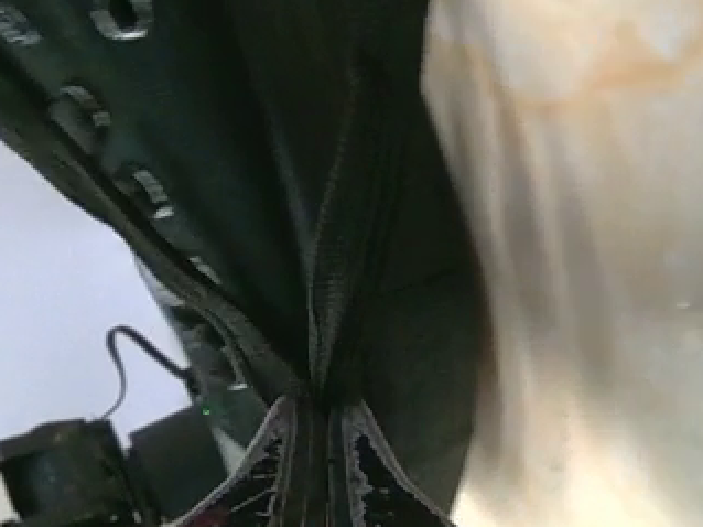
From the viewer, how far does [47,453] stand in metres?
0.555

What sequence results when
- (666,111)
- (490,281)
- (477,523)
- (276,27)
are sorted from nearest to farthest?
(666,111)
(276,27)
(490,281)
(477,523)

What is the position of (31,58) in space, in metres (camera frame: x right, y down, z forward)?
(-0.049, -0.031, 0.147)

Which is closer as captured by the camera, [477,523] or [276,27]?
[276,27]

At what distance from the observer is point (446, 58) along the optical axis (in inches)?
5.52

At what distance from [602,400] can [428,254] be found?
0.036 meters

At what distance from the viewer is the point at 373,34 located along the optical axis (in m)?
0.139

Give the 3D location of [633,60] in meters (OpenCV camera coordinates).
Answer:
(0.030, -0.021, 0.100)

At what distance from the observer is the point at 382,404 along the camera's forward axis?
15.5 centimetres

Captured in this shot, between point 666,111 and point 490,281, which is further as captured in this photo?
point 490,281

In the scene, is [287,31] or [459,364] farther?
[459,364]

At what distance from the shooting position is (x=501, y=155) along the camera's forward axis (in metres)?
0.137

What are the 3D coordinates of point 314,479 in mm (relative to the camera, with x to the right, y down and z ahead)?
(-4, 24, 106)

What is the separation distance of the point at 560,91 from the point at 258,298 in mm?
59

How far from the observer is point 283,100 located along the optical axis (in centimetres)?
13.8

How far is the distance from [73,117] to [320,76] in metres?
0.041

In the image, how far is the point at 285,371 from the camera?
0.154 m

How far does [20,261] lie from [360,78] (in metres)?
0.748

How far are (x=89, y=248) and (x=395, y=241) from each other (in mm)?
740

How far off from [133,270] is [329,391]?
2.494 ft

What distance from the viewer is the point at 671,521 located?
13.4cm

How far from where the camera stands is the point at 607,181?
4.51 inches

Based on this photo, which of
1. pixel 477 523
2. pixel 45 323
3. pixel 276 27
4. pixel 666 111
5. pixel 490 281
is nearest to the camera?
pixel 666 111
